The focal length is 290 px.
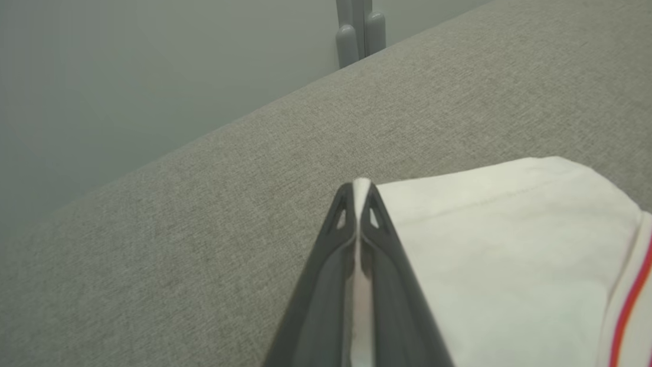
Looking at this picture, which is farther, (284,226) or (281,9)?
(281,9)

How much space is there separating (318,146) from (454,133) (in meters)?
0.088

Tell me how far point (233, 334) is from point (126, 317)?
58 millimetres

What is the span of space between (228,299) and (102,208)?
4.76 inches

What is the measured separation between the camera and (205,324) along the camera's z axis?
0.445 ft

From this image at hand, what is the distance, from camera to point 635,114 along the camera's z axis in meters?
0.163

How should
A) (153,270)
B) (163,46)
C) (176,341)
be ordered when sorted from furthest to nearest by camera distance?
(163,46)
(153,270)
(176,341)

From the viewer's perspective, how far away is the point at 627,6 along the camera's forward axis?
0.246 m

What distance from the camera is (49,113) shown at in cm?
36.1

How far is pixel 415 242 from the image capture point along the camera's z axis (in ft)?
0.434

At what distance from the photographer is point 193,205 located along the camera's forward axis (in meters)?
0.181

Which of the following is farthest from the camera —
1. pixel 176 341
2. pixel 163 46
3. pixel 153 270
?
pixel 163 46

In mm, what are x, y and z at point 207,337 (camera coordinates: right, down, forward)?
(-53, 69, 132)

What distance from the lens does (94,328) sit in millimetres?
144

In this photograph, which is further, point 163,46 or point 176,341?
point 163,46

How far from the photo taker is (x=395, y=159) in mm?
174

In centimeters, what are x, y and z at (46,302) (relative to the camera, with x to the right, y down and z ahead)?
(-15.1, 6.4, 15.9)

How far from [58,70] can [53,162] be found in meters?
0.137

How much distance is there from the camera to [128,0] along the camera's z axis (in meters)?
0.322

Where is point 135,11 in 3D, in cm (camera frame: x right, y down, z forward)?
(-22.0, -19.8, 33.2)

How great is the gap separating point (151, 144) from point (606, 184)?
0.523 meters

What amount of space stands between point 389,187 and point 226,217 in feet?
0.309

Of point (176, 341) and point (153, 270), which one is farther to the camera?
point (153, 270)
